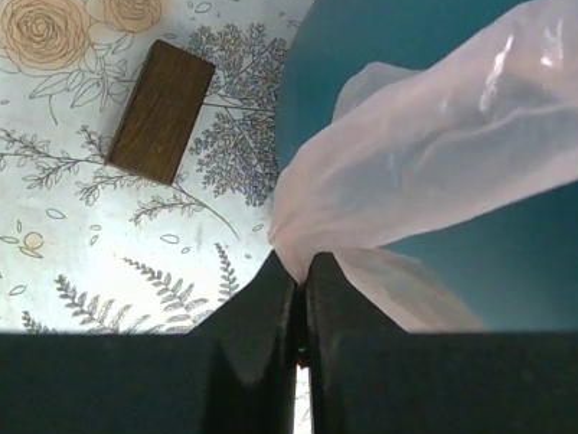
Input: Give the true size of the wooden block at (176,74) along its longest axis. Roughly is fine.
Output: 6 centimeters
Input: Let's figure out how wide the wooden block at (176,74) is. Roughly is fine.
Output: 3 centimeters
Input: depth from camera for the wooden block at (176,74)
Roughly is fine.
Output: 28 centimeters
